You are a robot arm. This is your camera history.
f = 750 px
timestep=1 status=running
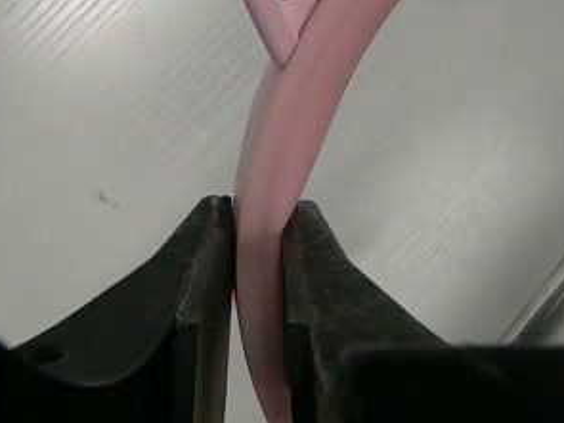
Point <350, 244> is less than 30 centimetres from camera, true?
No.

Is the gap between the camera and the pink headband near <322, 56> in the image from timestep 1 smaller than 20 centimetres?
Yes.

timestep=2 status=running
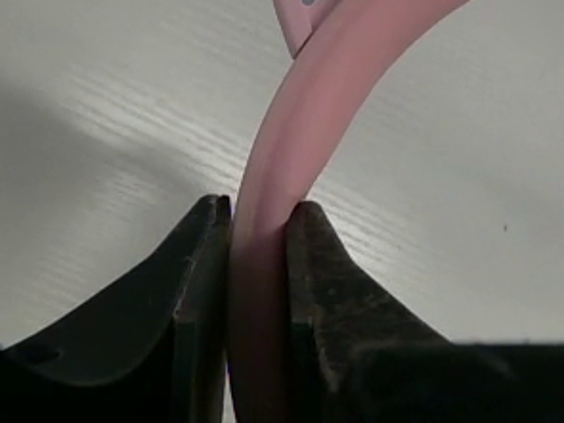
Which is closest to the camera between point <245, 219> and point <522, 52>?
Point <245, 219> is closer.

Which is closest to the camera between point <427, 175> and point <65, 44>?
Point <65, 44> is the nearer one.

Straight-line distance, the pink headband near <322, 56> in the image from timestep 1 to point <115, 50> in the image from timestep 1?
Roughly 24.5 centimetres in a straight line.

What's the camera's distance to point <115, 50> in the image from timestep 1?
Around 34.6 centimetres.

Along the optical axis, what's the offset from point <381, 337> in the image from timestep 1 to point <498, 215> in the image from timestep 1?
That's about 29.5 centimetres.

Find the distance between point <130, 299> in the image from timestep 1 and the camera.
Roughly 9.6 centimetres.

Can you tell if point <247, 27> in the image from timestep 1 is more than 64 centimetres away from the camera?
No.

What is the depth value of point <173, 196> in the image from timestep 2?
29.1 centimetres.

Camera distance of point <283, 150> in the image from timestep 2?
The depth is 13.1 centimetres.

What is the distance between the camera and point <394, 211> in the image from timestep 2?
33.5 centimetres.

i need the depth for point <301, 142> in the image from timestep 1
Looks like 12.6 centimetres.

